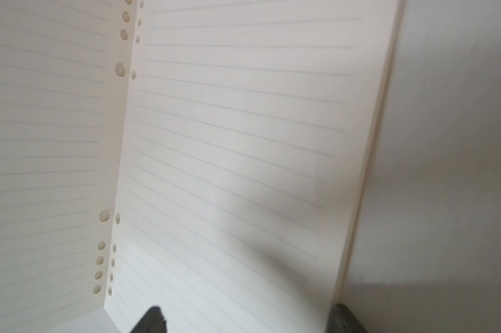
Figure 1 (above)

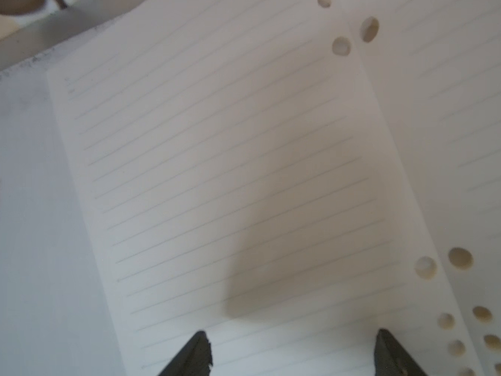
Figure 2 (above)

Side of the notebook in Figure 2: right.
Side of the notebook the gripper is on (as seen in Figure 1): right
